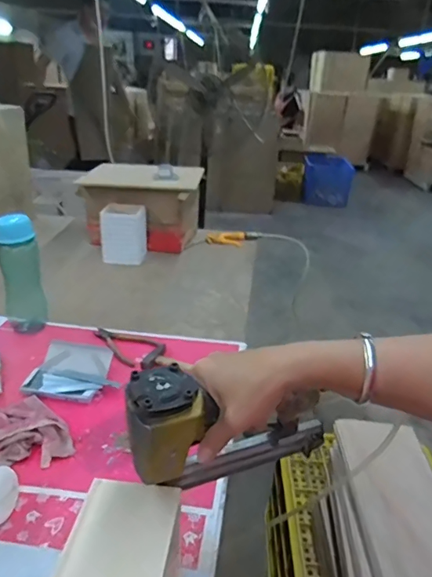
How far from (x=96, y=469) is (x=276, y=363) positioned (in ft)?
1.224

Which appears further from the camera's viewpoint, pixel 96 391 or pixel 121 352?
pixel 121 352

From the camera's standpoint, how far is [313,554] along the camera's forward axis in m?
0.926

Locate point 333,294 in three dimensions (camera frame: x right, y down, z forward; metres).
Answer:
(0.696, 0.038, 2.681)

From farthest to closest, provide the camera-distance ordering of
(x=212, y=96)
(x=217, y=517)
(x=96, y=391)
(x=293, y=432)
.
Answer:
(x=212, y=96) > (x=96, y=391) > (x=217, y=517) > (x=293, y=432)

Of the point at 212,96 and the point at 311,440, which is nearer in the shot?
the point at 311,440

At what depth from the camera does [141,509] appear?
41.7 centimetres

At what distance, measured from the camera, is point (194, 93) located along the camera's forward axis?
7.080ft

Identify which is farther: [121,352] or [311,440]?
[121,352]

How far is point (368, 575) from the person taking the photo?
635 mm

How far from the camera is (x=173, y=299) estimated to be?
3.704 ft

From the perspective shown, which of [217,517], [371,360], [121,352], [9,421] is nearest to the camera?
[371,360]

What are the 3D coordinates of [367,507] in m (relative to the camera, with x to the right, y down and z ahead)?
(0.231, 0.334, 0.682)

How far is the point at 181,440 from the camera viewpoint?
0.393 metres

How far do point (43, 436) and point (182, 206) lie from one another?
2.683 feet

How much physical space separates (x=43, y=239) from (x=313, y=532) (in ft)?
3.934

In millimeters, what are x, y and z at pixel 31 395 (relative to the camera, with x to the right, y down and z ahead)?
(-314, 182, 768)

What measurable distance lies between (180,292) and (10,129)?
0.772 m

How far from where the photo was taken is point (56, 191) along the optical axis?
99.41 inches

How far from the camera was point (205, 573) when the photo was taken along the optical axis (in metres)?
0.494

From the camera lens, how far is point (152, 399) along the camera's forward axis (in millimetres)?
370

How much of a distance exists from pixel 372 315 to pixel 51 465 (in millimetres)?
2374

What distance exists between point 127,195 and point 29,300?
0.515 metres
